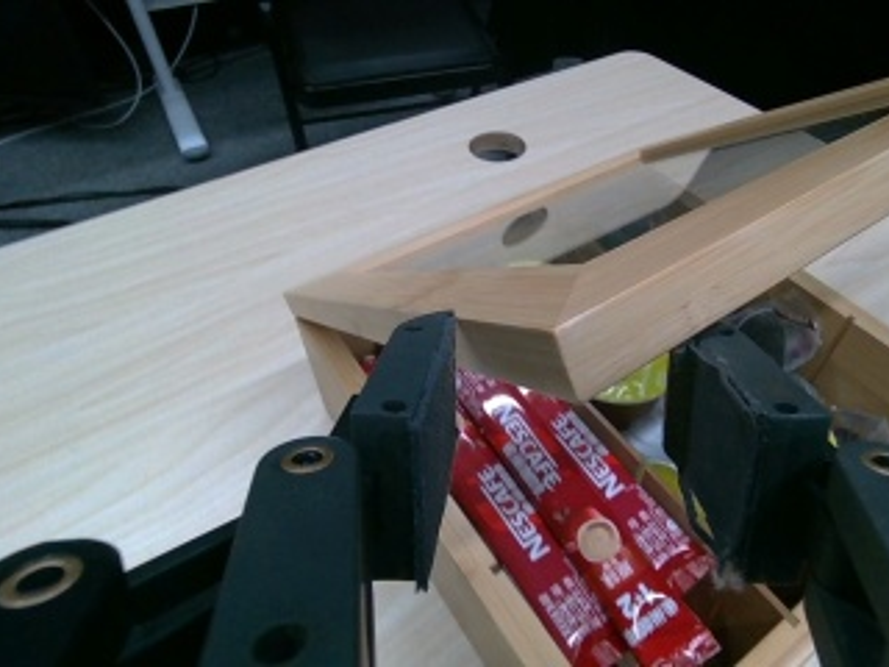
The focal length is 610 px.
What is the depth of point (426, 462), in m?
0.077
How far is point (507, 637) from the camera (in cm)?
18.7
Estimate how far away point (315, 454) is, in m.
0.071
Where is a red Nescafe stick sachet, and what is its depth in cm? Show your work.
Pixel: (487, 493)
Edge pixels: (503, 568), (550, 534)
Span in the image = sqrt((550 - 503)^2 + (568 - 534)^2) = 58 px
Actual span ≈ 2.0 cm
Depth = focal length * actual span / span in the image = 610 * 2.0 / 58 = 21.0 cm
